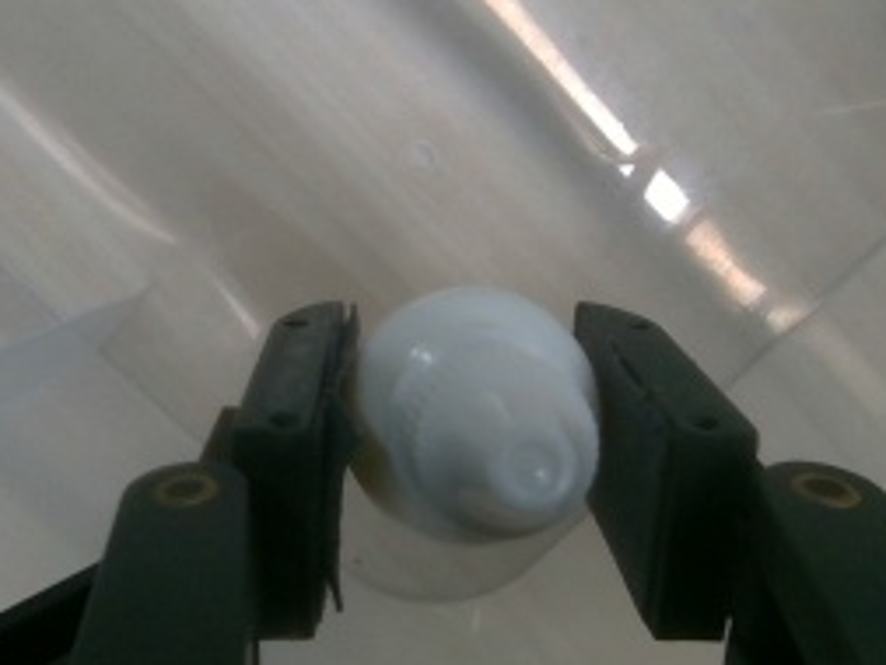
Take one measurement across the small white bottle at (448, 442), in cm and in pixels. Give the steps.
Real span ≈ 2.5 cm
Edges: (368, 437), (595, 453)
Span in pixels = √((595 − 368)² + (453 − 437)²) = 228 px
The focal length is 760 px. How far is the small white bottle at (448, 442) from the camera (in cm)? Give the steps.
Distance from the camera = focal length × real span / span in pixels = 760 × 2.5 / 228 = 8.3 cm
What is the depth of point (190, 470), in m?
0.074
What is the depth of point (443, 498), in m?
0.079
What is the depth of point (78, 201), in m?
0.142
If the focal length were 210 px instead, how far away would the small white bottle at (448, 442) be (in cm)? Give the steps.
Distance from the camera = focal length × real span / span in pixels = 210 × 2.5 / 228 = 2.3 cm
